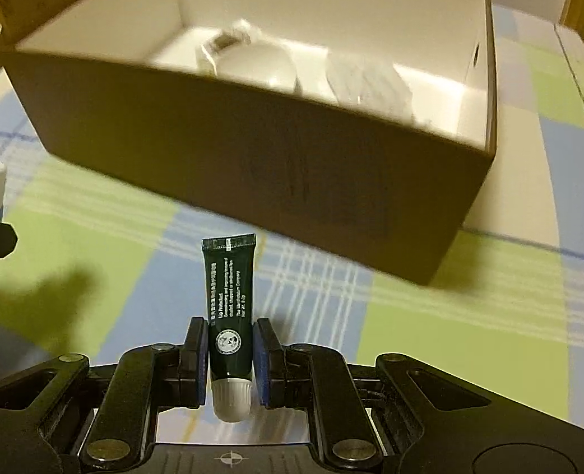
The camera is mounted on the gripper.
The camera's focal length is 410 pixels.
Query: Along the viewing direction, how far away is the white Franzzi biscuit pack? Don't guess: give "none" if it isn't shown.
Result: none
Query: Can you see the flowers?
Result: No
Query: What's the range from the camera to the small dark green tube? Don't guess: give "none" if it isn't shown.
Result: 12 cm
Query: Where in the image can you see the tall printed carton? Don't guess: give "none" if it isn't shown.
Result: none
